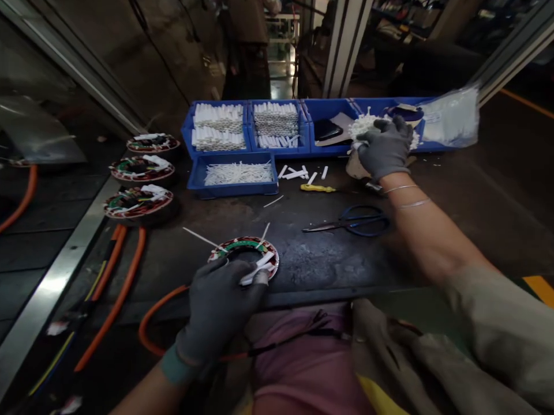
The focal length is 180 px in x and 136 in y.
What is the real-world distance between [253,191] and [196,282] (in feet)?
0.852

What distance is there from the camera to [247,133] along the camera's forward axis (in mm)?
470

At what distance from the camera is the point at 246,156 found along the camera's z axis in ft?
1.596

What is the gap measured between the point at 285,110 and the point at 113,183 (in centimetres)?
54.1

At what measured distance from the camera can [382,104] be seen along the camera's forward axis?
0.521m

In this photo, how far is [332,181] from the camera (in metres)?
0.468

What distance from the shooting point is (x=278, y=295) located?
323 mm

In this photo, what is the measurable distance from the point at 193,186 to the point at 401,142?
1.411ft

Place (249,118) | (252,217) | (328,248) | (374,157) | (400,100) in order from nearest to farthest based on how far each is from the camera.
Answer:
(374,157) < (328,248) < (252,217) < (249,118) < (400,100)

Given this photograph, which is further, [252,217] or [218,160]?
[218,160]

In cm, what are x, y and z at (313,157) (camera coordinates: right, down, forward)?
(11.2, -20.0, 53.6)

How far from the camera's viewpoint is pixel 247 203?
46.1 cm

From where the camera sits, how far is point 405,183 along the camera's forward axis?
0.285m

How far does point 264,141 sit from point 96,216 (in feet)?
1.615

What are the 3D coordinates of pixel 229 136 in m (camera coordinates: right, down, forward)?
(-0.125, -0.251, 0.503)

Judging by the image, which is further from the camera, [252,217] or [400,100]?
[400,100]

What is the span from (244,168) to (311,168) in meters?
0.184

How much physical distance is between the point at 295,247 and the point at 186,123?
19.29 inches

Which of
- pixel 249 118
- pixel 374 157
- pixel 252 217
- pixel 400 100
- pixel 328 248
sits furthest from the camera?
pixel 400 100

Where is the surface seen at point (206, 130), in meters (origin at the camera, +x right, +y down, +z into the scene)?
(-0.178, -0.262, 0.488)

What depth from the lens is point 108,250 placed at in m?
0.411

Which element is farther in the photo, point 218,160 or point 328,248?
point 218,160

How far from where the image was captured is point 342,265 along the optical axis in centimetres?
34.8
